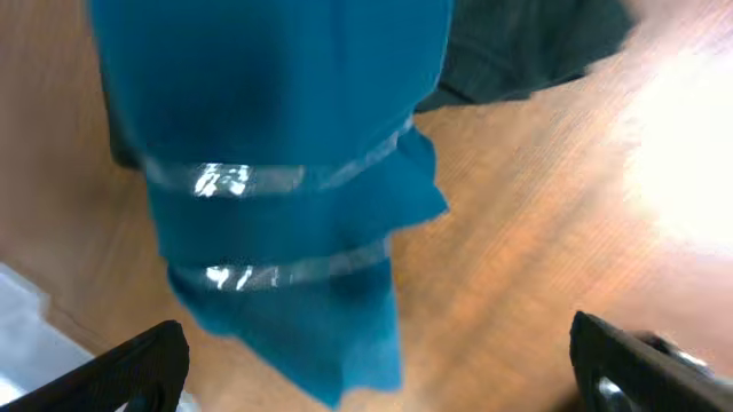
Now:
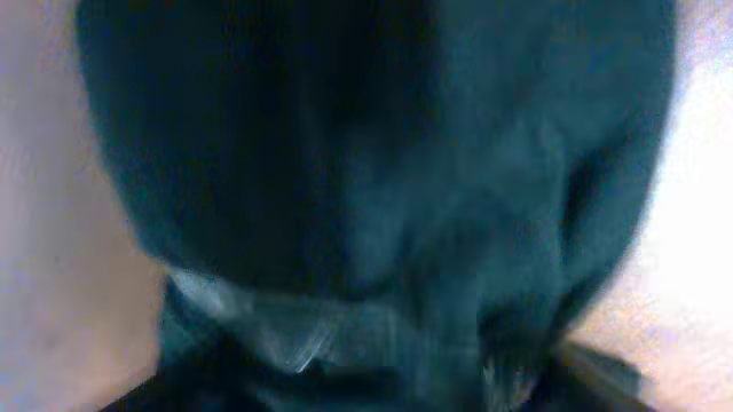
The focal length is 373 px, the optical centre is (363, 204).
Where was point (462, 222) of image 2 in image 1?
out of view
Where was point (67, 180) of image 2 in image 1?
out of view
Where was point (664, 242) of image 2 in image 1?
out of view
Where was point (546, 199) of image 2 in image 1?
out of view
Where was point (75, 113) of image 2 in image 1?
out of view
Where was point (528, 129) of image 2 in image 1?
out of view
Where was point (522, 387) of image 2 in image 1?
on the gripper
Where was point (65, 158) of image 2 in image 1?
out of view
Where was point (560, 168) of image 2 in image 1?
out of view
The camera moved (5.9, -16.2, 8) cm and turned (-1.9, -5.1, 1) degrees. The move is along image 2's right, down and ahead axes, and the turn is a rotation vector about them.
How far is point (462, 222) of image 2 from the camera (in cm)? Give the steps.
In image 1: out of view, so can't triangulate
Estimated depth: about 9.3 cm
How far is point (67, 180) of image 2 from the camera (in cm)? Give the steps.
In image 1: out of view, so can't triangulate
Estimated depth: about 14.4 cm
